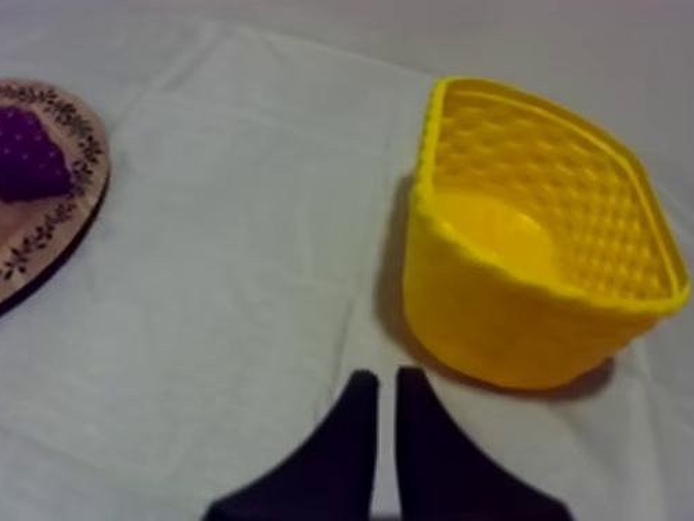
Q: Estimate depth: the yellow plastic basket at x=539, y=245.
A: 17.6 inches.
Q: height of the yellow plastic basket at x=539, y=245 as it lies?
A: 4.1 inches.
